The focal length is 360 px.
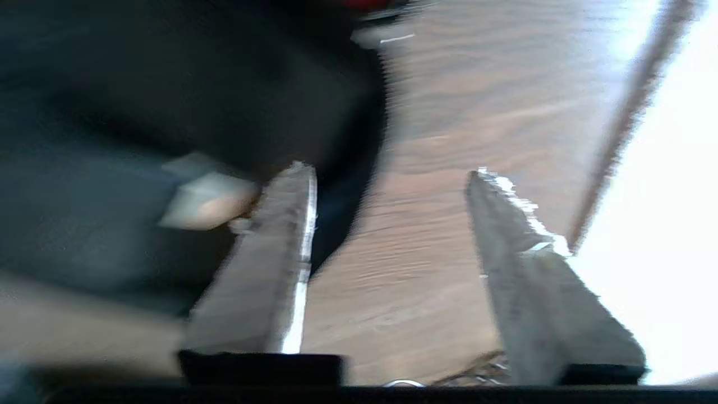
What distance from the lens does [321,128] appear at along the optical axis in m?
0.35

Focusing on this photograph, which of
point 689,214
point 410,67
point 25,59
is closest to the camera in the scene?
point 25,59

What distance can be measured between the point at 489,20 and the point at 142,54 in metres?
0.30

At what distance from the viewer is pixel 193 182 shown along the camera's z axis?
0.35m

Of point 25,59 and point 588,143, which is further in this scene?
point 588,143

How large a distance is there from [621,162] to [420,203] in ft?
1.01

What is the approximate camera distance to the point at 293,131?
344 millimetres

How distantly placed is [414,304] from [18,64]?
1.905 ft

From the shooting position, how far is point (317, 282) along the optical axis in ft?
1.73

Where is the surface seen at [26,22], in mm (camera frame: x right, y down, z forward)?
(-227, -123, 245)

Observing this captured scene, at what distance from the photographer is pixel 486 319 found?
29.13 inches

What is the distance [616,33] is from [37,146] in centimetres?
56.0

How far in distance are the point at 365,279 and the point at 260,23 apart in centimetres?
38.6

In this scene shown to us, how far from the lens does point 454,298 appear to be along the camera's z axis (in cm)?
65.3

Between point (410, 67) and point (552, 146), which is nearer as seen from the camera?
point (410, 67)

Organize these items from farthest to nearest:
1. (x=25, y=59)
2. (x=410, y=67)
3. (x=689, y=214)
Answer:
(x=689, y=214), (x=410, y=67), (x=25, y=59)

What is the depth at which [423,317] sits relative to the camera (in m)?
0.67

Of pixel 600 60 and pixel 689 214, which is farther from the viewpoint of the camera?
pixel 689 214

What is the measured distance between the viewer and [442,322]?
2.305 ft

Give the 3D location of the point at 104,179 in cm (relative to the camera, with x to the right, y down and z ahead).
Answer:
(-23.1, -2.0, 32.3)

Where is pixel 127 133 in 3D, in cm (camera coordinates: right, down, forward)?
(-19.3, -5.7, 29.7)

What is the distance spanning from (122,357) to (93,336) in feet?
0.21

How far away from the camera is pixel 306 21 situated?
0.944ft
